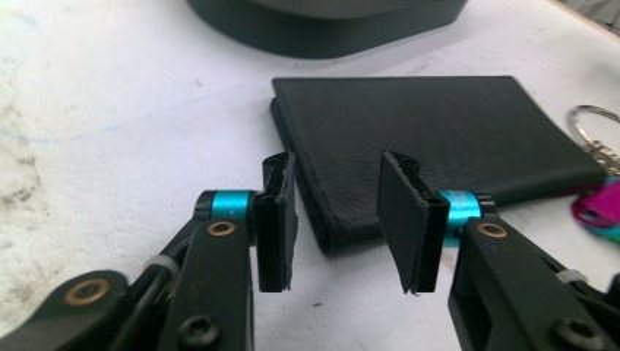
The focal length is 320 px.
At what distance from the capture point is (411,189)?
0.082 m

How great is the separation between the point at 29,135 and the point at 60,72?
0.042 meters

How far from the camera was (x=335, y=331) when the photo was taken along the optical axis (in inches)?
4.66

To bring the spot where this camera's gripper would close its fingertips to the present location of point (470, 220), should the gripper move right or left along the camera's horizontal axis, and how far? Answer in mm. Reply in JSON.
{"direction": "right", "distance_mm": 28}

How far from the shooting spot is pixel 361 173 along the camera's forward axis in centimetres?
14.9

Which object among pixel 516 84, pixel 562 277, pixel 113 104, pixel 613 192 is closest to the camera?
pixel 562 277

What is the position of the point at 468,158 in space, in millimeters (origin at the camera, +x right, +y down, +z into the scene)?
(87, -9, 173)

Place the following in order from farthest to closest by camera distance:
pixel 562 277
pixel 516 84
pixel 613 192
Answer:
pixel 516 84 → pixel 613 192 → pixel 562 277

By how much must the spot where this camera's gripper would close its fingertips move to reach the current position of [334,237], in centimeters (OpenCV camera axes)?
(0.0, 1.8, 1.8)

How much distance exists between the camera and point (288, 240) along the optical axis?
0.276 ft

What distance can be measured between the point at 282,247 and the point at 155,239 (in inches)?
2.68

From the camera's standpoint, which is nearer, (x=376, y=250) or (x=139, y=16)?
(x=376, y=250)

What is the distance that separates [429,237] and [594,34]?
0.501m

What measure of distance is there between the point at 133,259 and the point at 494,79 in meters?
0.249

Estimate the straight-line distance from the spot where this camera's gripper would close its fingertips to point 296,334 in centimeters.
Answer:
5.2

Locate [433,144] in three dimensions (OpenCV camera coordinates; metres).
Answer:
(0.068, -0.017, 0.174)

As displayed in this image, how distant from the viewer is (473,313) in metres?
0.069

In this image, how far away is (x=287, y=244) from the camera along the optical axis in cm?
8.3

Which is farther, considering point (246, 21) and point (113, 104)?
point (246, 21)

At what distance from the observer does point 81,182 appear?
0.420ft

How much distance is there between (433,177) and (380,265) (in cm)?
5.3

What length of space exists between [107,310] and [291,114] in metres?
0.129

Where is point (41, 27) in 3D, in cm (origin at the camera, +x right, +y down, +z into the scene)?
(-14.8, -8.2, 17.3)

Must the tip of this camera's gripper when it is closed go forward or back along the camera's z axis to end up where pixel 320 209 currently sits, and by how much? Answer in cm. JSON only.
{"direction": "forward", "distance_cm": 2.4}

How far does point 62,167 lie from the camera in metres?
0.129

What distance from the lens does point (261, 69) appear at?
0.646 ft

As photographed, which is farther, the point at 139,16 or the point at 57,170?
the point at 139,16
